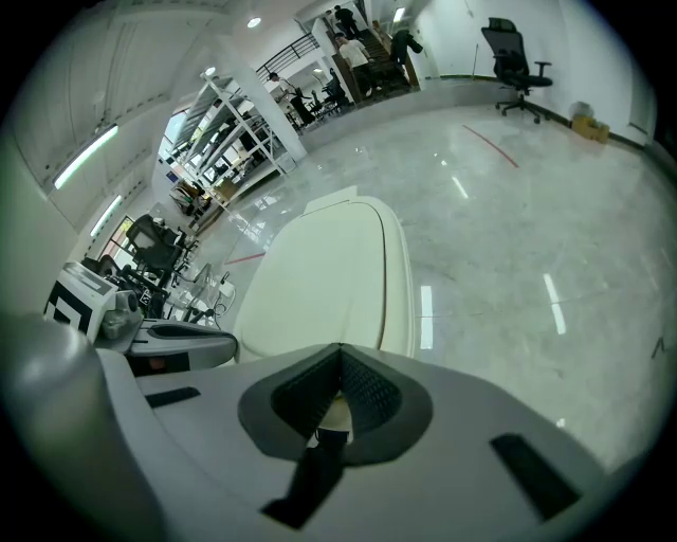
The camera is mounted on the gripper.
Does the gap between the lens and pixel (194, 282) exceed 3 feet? Yes.
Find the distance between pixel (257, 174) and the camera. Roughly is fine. 8 feet or so.
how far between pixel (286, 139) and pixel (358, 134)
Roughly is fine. approx 4 feet
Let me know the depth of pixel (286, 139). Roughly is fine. Somewhere near 7 feet.
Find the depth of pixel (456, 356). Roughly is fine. About 1 foot from the camera.
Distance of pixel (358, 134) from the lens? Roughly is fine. Close to 6 feet.
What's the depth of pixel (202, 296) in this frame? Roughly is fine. Maybe 4 feet.
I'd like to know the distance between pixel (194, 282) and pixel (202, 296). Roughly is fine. About 2 feet.
